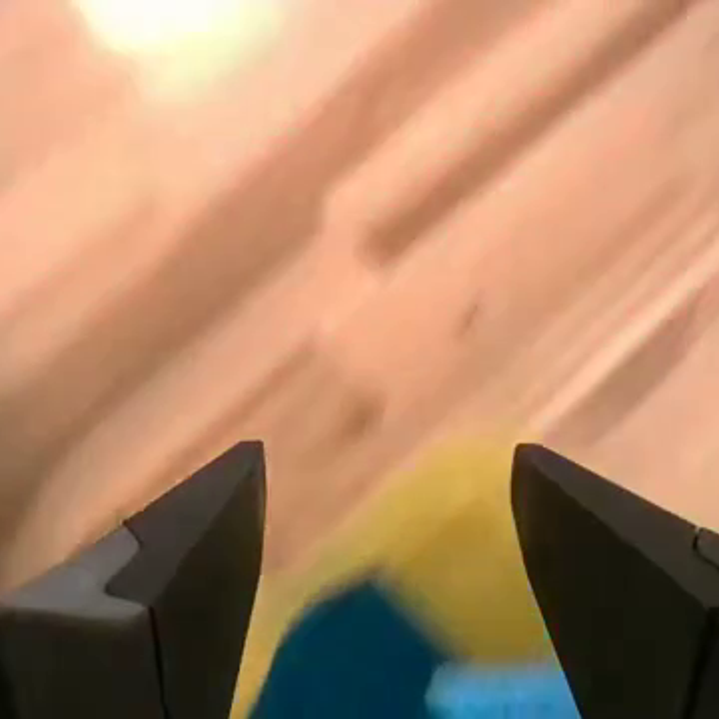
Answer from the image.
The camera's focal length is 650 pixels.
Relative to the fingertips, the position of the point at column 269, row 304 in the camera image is higher.
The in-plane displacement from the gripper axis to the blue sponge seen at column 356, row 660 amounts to 5 mm left and 119 mm down.
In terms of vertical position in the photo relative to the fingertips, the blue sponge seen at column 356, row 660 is further down.
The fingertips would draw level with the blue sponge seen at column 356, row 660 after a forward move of 81 mm.
